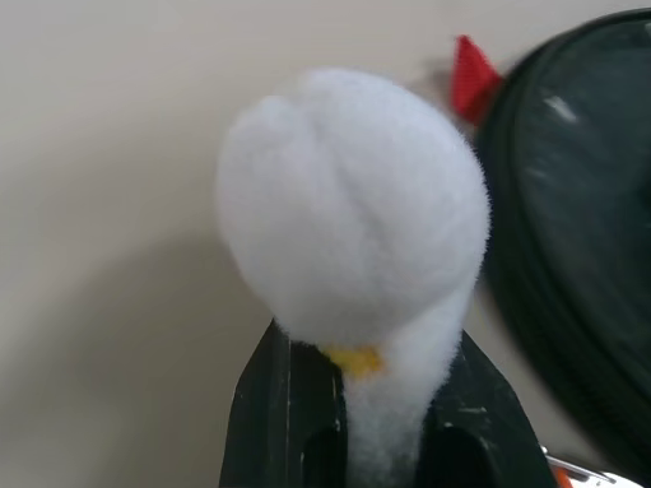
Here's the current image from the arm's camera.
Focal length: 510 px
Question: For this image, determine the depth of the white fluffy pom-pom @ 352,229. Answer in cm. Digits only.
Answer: 5.7

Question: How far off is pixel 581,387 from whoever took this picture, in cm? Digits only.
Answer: 12.0

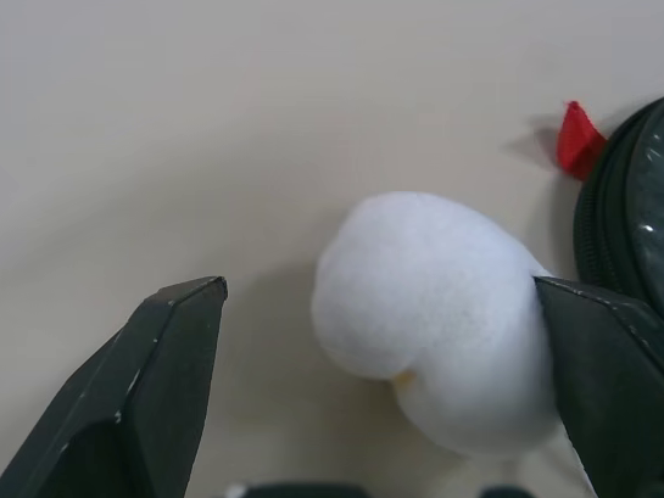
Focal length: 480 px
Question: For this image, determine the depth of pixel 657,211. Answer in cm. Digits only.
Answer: 13.8

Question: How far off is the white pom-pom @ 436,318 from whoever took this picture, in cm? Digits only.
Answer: 9.0

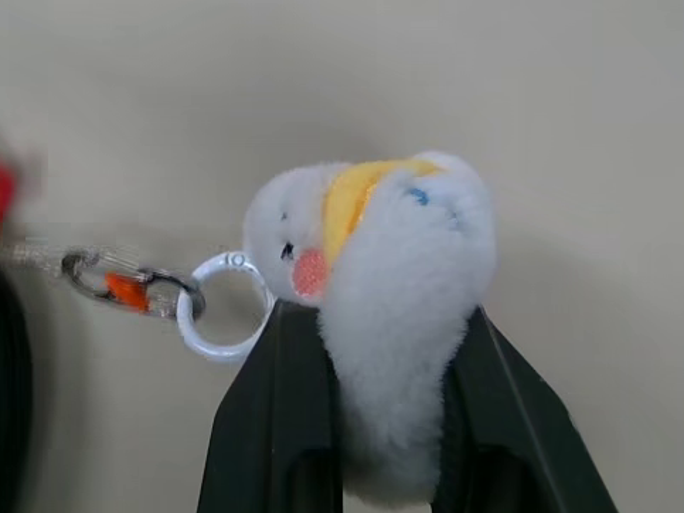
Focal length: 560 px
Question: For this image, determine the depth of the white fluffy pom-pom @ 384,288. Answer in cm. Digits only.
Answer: 6.8

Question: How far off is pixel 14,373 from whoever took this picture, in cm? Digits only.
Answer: 14.6

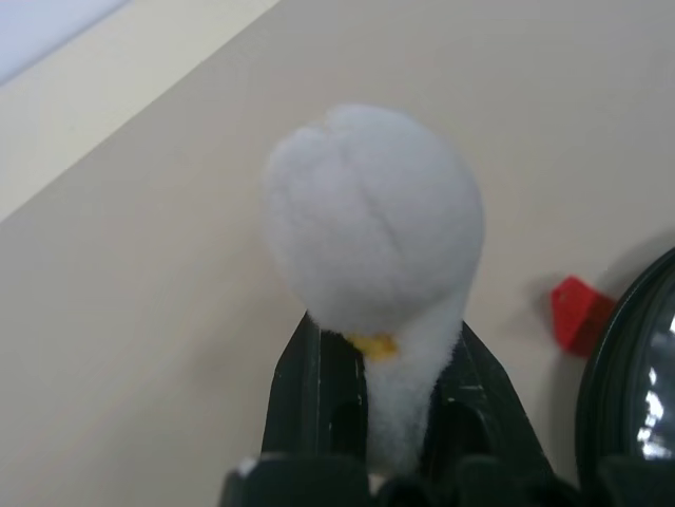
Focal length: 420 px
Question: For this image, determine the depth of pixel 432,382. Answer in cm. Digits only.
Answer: 6.4

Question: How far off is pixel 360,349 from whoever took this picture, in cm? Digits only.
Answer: 6.7

